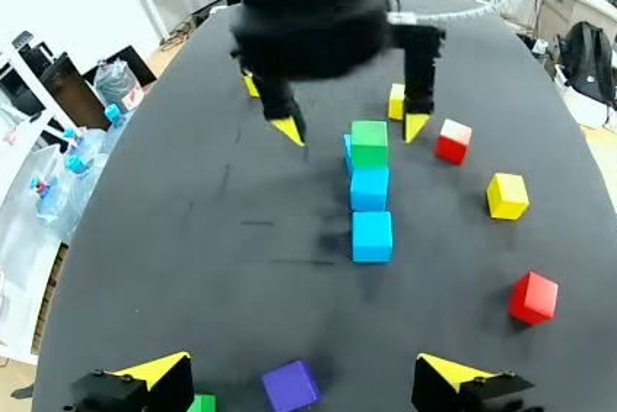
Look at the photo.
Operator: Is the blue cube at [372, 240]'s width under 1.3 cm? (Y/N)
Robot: N
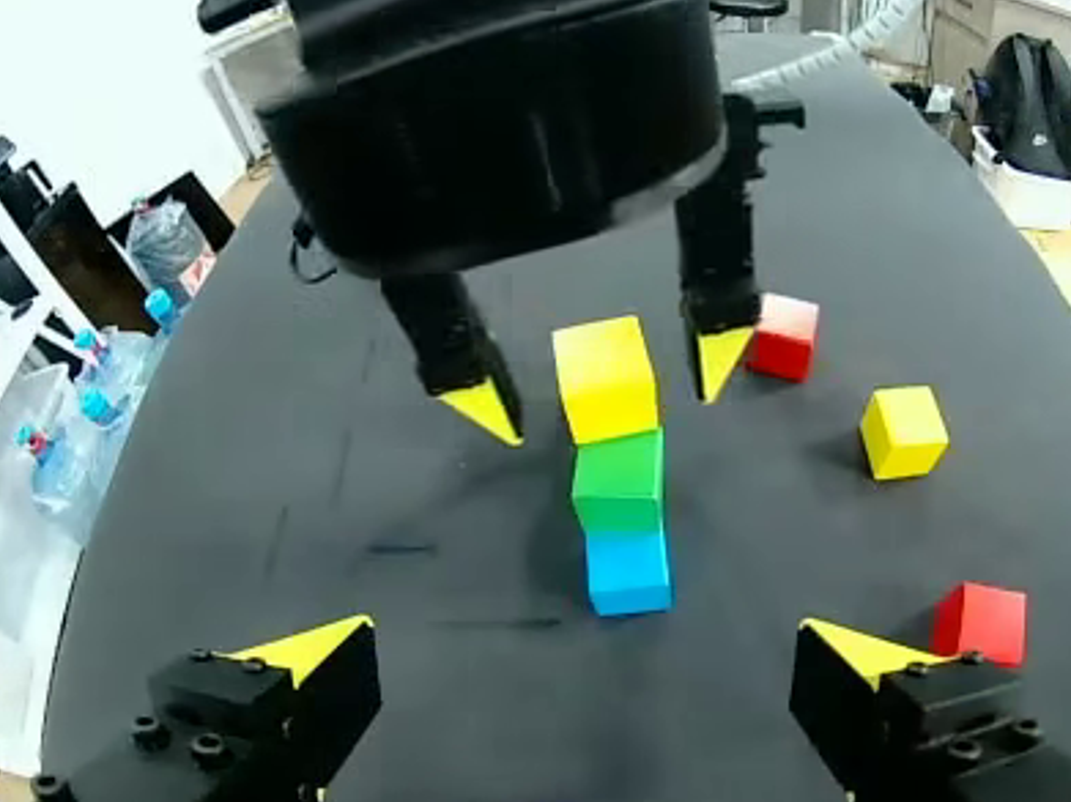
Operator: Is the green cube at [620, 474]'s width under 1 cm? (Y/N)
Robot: N
